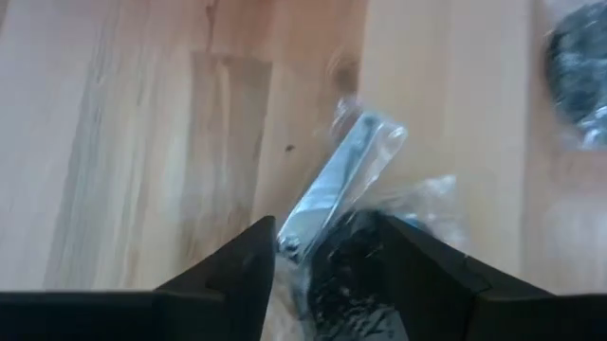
- the metal clipper located at (342, 185) forward separation from the fingertips along the gripper's axis (millimetres): 30
- lateral gap from the fingertips to the metal clipper located at (342, 185) (millimetres; positive means left): -6
- gripper-frame vertical shift to the metal clipper located at (342, 185) (millimetres; use signs: + is up): 4
